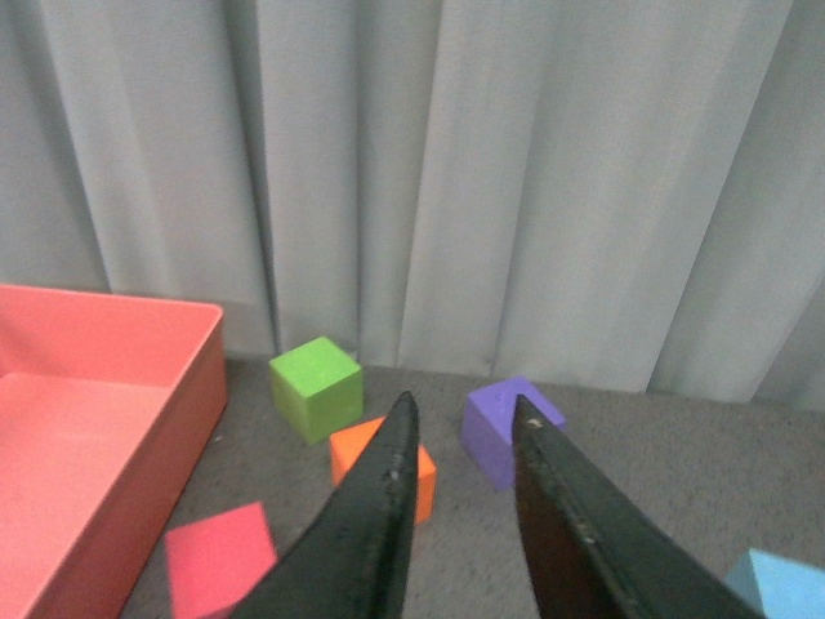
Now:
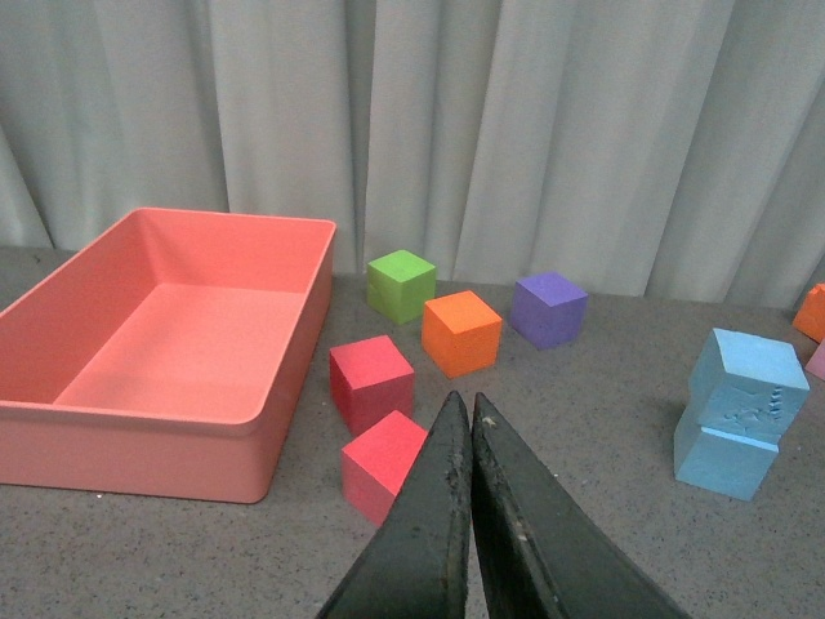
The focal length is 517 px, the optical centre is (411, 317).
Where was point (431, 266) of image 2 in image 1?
[355, 367]
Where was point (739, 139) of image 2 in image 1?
[785, 202]
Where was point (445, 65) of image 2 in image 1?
[372, 93]
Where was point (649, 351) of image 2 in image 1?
[649, 491]
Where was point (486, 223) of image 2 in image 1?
[435, 303]
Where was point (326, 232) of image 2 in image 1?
[207, 319]
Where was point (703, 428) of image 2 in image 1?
out of view
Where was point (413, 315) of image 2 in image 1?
[329, 431]
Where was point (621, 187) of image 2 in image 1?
[618, 262]
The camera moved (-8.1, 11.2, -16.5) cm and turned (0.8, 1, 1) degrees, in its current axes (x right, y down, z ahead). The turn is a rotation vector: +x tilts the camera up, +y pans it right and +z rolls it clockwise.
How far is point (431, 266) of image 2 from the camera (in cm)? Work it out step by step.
Match in image 1: (355, 367)
Lens distortion: small
Without the rotation = (355, 367) rotated by (-0.8, -1, -1) degrees = (347, 375)
Shift in y = 375 - 266 = 109 px
Pixels from centre = 375 - 317 = 58 px
Depth = (focal length * move down - pixels from centre * move ahead) / shift = (517 * 11.2 - 58 * (-16.5)) / 109 = (5790.4 - (-957)) / 109 = 6747.4 / 109 = 61.9 cm
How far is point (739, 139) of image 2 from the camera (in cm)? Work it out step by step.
Match in image 1: (785, 202)
Lens distortion: small
Without the rotation = (785, 202) rotated by (-0.8, -1, -1) degrees = (768, 205)
Shift in y = 205 - 139 = 66 px
Pixels from centre = 205 - 317 = -112 px
Depth = (focal length * move down - pixels from centre * move ahead) / shift = (517 * 11.2 - (-112) * (-16.5)) / 66 = (5790.4 - 1848) / 66 = 3942.4 / 66 = 59.7 cm
